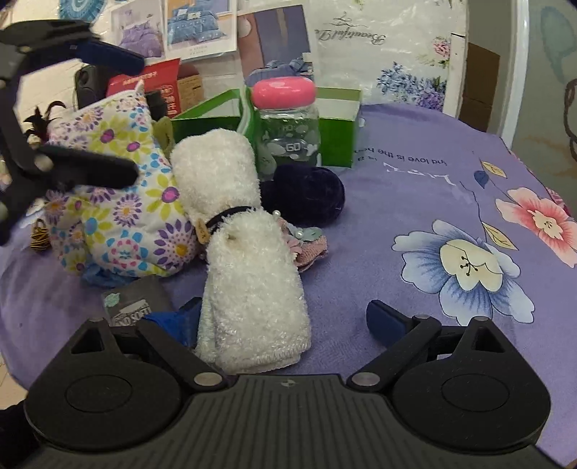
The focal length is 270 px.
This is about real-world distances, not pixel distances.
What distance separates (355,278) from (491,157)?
422 mm

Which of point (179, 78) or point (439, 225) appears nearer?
point (439, 225)

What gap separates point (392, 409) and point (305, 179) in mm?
202

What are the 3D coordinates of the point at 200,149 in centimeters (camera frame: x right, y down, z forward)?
(-6.6, -6.4, 18.7)

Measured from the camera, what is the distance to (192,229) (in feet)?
0.604

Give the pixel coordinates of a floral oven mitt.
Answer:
(118, 201)

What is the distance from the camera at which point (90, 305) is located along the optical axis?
170mm

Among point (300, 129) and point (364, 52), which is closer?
point (300, 129)

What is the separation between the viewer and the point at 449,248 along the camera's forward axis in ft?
0.639

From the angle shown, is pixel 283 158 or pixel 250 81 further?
pixel 250 81

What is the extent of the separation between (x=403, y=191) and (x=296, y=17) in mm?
437

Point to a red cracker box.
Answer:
[148,80]

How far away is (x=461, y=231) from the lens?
0.233 meters

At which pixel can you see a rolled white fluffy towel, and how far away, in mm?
[245,252], 137 mm

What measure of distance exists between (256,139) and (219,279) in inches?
7.08

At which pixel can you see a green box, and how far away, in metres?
(335, 126), 0.305 metres

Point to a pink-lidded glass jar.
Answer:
[285,118]

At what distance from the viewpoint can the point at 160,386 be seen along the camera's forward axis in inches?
1.89

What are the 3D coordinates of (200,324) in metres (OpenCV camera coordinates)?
(-0.043, 0.043, 0.120)

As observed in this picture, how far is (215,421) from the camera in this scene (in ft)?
0.134

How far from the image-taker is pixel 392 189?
29.5cm

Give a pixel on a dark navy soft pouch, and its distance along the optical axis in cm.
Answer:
[306,195], 22.2 cm

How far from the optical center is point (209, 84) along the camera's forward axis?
0.596m
